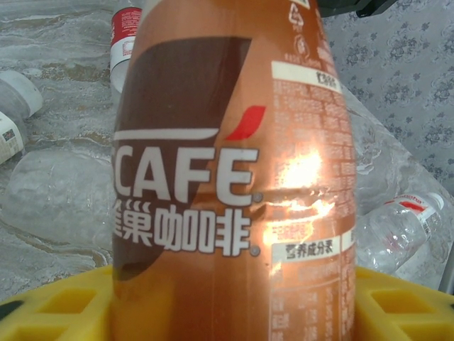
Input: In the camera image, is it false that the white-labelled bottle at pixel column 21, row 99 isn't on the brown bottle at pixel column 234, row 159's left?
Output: Yes
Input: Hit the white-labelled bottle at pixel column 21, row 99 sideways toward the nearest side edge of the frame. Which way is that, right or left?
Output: Left
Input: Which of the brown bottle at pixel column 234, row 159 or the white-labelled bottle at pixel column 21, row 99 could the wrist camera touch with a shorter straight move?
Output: The brown bottle
